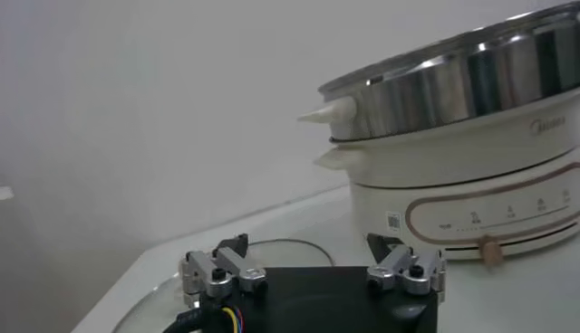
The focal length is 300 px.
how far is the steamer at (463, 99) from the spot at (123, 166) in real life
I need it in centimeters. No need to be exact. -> They're about 66 cm apart.
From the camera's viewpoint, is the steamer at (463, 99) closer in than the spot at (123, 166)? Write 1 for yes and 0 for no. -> 1
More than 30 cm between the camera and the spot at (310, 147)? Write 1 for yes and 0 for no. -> 1
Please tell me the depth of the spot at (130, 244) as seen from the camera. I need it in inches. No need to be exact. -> The spot at (130, 244) sits about 27 in away.
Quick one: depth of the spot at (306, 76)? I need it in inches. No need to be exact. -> Its depth is about 27 in.
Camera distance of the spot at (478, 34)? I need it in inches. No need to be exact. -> The camera is 10 in from the spot at (478, 34).
